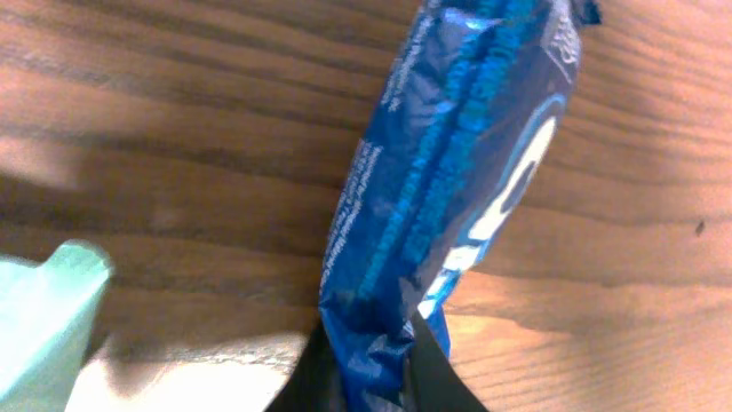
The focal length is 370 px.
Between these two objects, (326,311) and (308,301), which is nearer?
(326,311)

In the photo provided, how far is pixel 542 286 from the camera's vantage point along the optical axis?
0.13 m

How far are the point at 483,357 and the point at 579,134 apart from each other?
83 millimetres

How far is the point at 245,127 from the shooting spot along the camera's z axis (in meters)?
0.08

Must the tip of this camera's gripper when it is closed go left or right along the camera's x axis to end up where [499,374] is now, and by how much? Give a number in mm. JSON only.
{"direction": "right", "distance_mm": 49}

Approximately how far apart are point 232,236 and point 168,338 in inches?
1.09

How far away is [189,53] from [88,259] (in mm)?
47

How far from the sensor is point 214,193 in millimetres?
84

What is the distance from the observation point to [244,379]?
0.10 metres

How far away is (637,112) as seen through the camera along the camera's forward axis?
0.444 ft

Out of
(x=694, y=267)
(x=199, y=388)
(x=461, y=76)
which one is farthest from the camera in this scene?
(x=694, y=267)

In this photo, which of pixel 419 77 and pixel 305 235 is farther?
pixel 305 235

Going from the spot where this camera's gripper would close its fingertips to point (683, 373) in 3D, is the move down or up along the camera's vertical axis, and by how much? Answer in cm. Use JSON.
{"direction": "down", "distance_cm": 5.1}

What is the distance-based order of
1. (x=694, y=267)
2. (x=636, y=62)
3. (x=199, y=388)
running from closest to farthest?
(x=199, y=388), (x=636, y=62), (x=694, y=267)

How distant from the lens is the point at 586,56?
0.393 ft

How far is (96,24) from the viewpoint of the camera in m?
0.07

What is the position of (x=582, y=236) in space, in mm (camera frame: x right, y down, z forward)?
(81, 12, 136)

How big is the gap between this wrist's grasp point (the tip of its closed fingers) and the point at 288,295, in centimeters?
2.2

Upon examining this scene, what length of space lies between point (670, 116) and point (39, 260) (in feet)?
0.66

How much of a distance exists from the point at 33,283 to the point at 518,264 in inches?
5.07

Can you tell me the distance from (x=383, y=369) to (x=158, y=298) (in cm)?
5.3

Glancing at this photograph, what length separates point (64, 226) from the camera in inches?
2.90

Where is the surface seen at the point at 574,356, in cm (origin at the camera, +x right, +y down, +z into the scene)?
(8.5, 6.1, 14.8)

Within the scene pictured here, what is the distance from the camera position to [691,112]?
0.15m

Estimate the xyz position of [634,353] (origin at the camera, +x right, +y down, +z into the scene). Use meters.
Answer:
(0.122, 0.067, 0.165)

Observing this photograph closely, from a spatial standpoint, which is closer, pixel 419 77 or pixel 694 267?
pixel 419 77

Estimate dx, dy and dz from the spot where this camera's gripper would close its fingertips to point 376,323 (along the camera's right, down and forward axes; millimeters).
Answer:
(3, -12, -23)
